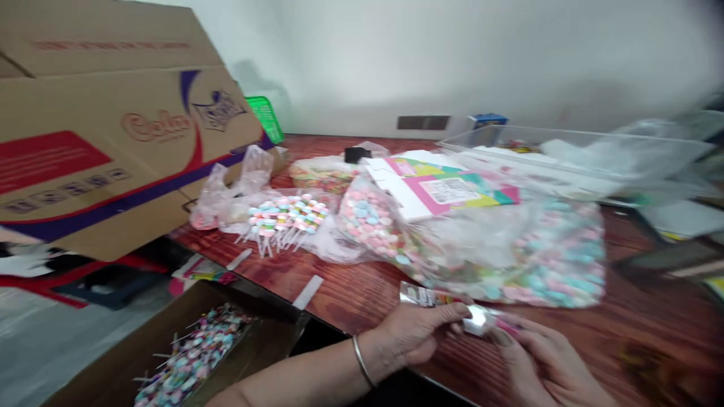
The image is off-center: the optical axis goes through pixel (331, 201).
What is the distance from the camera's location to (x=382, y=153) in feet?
2.39

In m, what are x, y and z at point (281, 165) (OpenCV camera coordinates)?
(-0.227, -0.217, 0.804)

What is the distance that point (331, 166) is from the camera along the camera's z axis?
61.4 cm

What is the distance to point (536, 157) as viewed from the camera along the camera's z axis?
20.02 inches

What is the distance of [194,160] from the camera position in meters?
0.53

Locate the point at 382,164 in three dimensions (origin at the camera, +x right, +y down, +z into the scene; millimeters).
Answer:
(137, -138, 487)

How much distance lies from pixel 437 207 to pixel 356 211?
0.17 m

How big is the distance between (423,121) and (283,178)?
0.84m

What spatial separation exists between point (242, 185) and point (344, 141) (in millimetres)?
872

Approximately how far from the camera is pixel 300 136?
127.6 centimetres

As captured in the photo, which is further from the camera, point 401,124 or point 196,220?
point 401,124

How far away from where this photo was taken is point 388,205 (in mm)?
395

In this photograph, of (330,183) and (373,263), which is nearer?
(373,263)

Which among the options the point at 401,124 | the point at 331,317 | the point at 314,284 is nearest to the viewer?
the point at 331,317

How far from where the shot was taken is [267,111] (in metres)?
1.04

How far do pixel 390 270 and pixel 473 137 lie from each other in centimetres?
80.4

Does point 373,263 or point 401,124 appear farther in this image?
point 401,124

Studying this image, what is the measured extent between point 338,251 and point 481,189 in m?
0.39

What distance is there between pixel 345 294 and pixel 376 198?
28.8 centimetres

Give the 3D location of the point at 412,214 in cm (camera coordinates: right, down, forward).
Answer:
(16.2, 3.3, 36.1)

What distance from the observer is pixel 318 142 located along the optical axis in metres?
1.20

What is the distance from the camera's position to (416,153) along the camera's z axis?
1.783ft

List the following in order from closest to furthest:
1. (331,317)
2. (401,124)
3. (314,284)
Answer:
(331,317), (314,284), (401,124)
